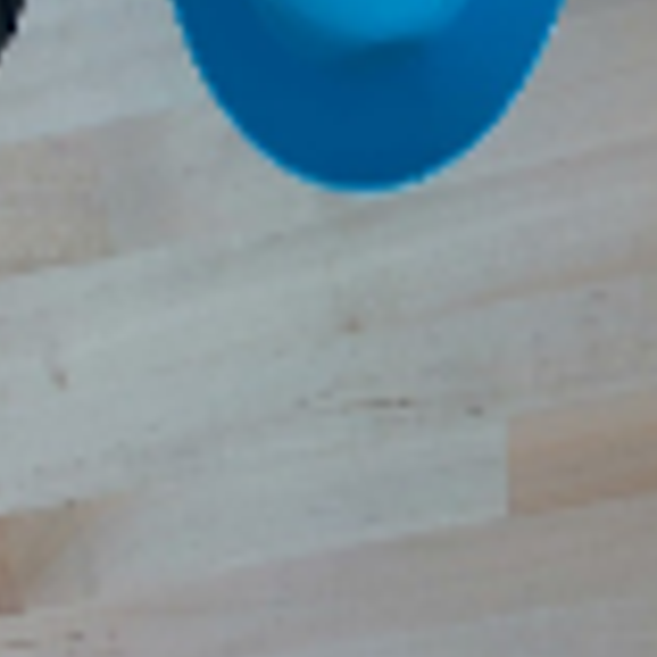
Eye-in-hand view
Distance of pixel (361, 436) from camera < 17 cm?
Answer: Nope.
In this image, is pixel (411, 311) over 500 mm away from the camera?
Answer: Nope.
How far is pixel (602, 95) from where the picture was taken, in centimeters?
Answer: 34.8 cm.
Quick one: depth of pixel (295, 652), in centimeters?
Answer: 42.0 cm.
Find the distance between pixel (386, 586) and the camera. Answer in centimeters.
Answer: 41.1 cm.
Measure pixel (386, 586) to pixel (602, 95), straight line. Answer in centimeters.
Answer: 16.4 cm.
